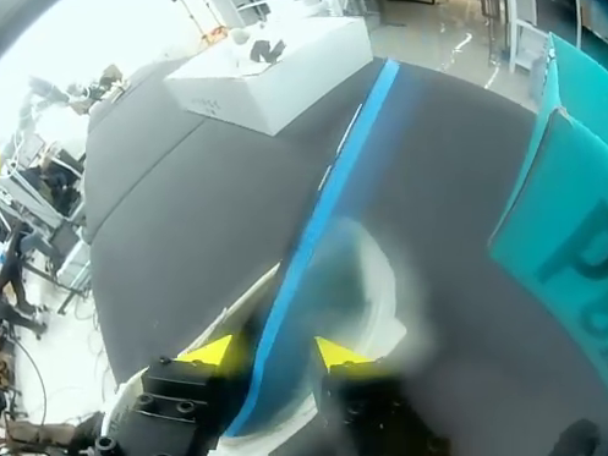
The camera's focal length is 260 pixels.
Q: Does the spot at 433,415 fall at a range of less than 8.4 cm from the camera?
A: no
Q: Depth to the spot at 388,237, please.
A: around 23.6 cm
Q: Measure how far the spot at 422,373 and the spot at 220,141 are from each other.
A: around 42.7 cm
